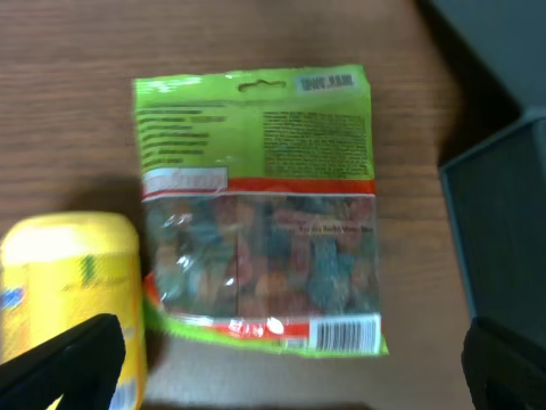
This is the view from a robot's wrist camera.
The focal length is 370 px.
Q1. If a robot asked for the leftmost of the yellow plastic bottle located at (x=68, y=251) and the green packet located at (x=261, y=284) picked the yellow plastic bottle located at (x=68, y=251), did it make a mistake?
A1. no

Q2. From the camera's view, which side of the green packet located at (x=261, y=284) should you push, left or right, to slide it away from the yellow plastic bottle located at (x=68, y=251)?
A2. left

